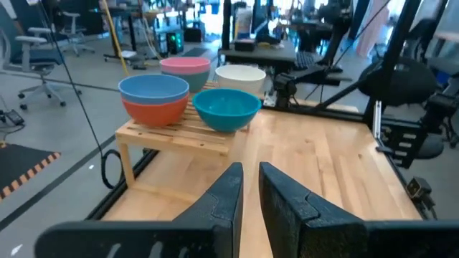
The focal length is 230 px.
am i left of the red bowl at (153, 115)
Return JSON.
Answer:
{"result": false}
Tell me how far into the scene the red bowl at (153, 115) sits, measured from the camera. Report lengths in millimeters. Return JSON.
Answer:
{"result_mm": 474}
